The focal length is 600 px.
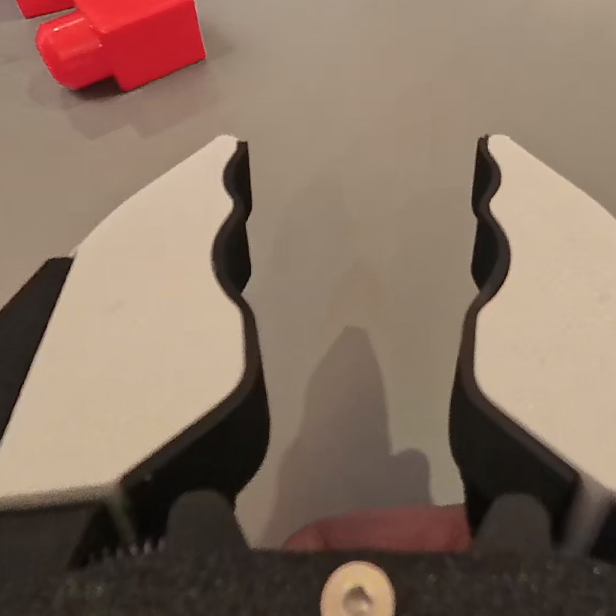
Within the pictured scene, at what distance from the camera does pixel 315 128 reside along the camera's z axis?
0.766ft

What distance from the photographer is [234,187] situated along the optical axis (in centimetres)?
11.4

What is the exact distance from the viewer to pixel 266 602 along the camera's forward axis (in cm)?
5.6

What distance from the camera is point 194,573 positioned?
0.058m

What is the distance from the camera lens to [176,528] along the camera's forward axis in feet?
0.211

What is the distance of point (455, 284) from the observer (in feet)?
0.666

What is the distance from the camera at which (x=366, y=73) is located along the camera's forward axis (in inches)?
9.67
